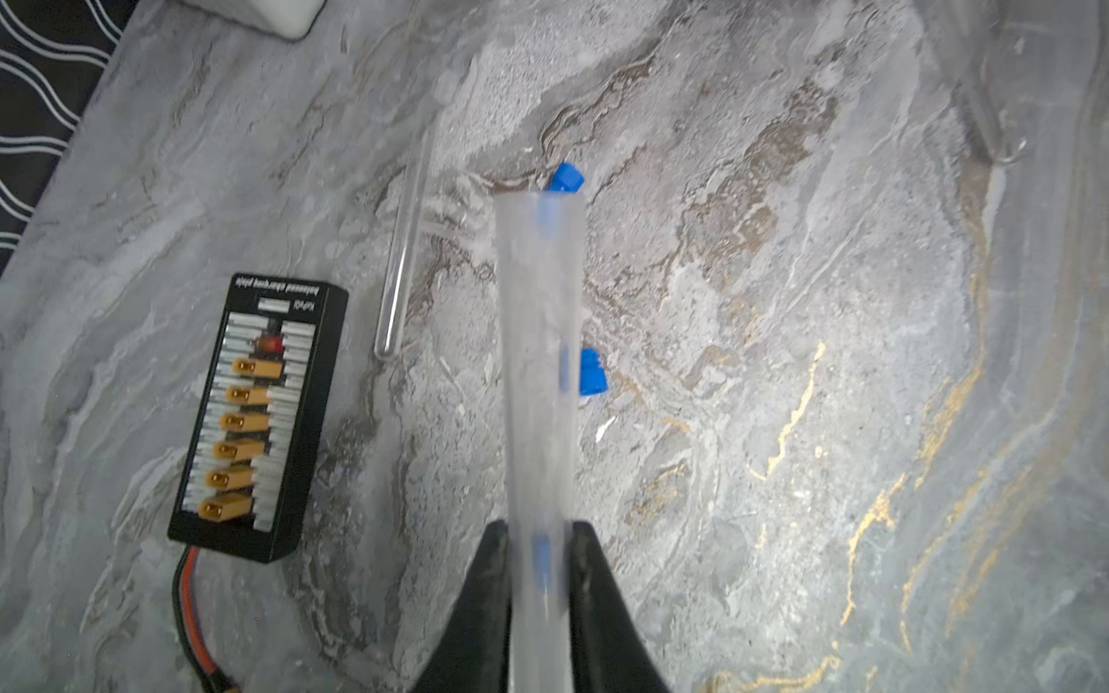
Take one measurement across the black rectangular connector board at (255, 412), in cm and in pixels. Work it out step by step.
True size: about 6.9 cm
Endpoints: (201, 399), (320, 429)
Size in the image = sqrt((320 - 201)^2 + (429 - 399)^2) = 123 px
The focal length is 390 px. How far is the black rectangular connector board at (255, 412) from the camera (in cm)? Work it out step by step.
Distance from the camera = focal length * true size / size in the image = 390 * 6.9 / 123 = 21.9 cm
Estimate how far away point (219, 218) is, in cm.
26.5
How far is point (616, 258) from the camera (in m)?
0.212
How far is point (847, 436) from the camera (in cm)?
18.1
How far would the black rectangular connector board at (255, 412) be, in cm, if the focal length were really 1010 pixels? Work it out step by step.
Distance from the camera = focal length * true size / size in the image = 1010 * 6.9 / 123 = 56.7 cm
